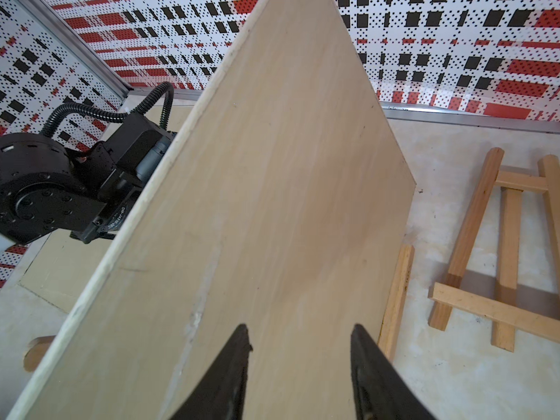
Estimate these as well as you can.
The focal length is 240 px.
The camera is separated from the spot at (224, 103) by 0.13 m.
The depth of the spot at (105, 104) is 0.76 m.
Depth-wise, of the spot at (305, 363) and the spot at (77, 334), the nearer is the spot at (77, 334).
